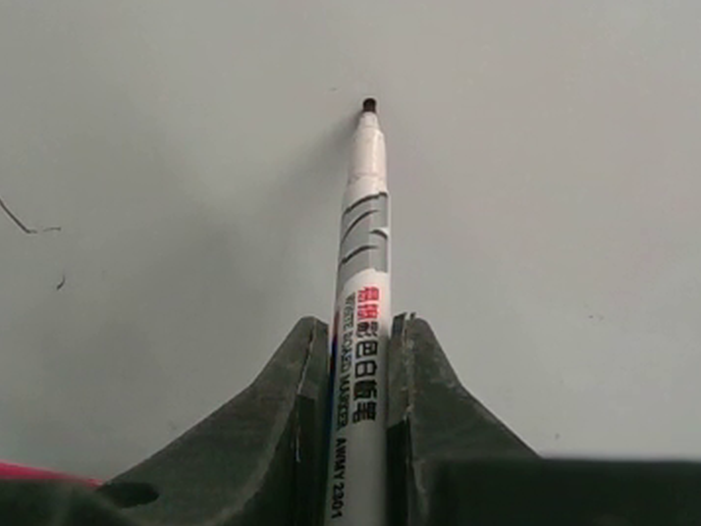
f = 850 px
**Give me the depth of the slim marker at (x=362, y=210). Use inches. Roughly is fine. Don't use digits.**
Seven inches

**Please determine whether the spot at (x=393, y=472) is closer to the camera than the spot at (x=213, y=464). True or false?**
False

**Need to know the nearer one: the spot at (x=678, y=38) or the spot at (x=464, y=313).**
The spot at (x=678, y=38)

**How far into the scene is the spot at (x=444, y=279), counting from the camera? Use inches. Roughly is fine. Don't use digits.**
Nine inches

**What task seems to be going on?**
Writing or drawing on a pale surface

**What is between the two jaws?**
A white whiteboard marker is between the two jaws.

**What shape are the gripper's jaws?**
Tapered, narrowing toward the ends

